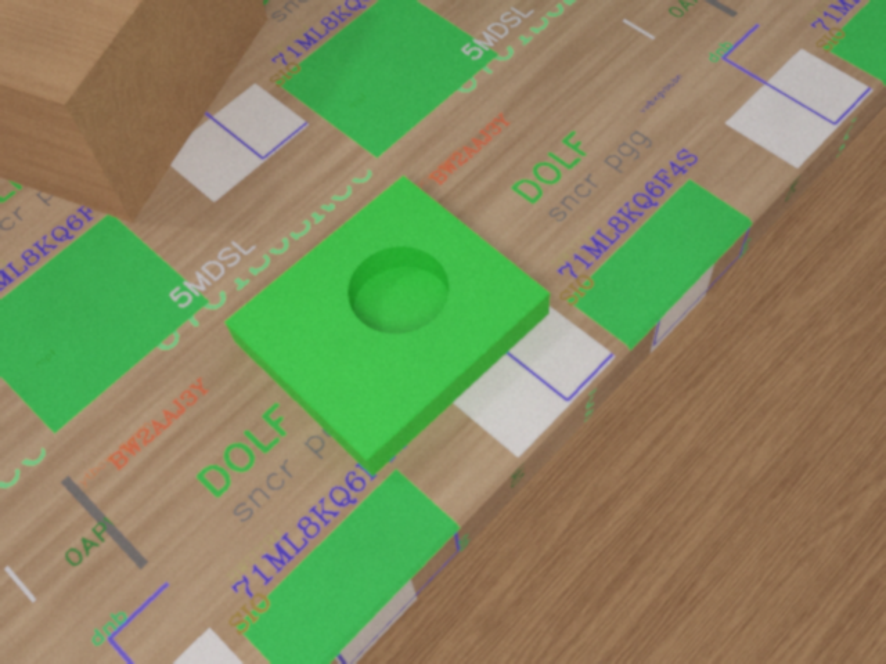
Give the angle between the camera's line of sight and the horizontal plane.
61°.
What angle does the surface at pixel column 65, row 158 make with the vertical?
0°.
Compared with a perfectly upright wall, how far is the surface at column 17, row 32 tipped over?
90°.
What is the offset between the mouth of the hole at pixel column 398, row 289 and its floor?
1.5 centimeters.
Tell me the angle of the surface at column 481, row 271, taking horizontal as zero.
0°.
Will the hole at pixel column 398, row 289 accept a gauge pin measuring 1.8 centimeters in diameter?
Yep.
